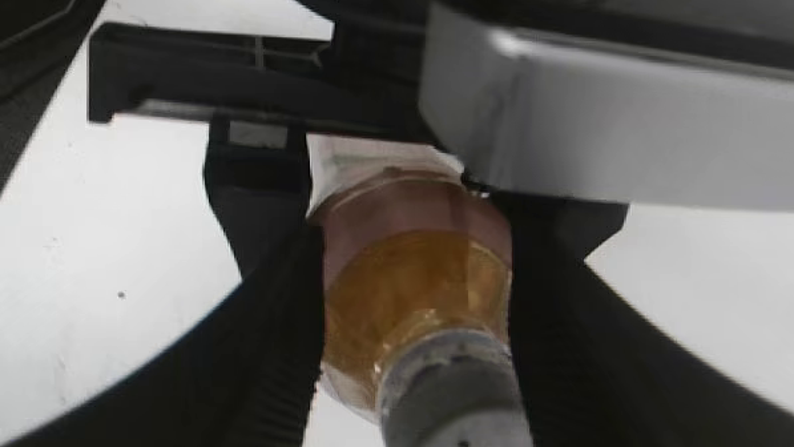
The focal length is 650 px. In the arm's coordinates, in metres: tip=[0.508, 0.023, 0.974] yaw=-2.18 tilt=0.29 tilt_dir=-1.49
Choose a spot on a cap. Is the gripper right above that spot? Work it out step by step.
Cap: pixel (459, 434)
Going straight down, the gripper lands at: (392, 219)
Gap right in the image ≈ 0.001 m
Gap up in the image ≈ -0.019 m
Image right, in the arm's axes = (cos(yaw), sin(yaw)) = (cos(-2.18), sin(-2.18)) = (-0.572, -0.820)
Image up, in the arm's axes = (-sin(yaw), cos(yaw)) = (0.820, -0.572)
Move = gap right × image right + gap up × image up = 0.001 × (-0.572, -0.820) + (-0.019) × (0.820, -0.572) = (-0.016, 0.010) m
Goal = tip + move = (0.508, 0.023) + (-0.016, 0.010) = (0.492, 0.033) m
Distance to move = √((-0.016)² + 0.010²) = 0.019 m
Lined up (within 0.02 m)? 0.019 < 0.02, so yes
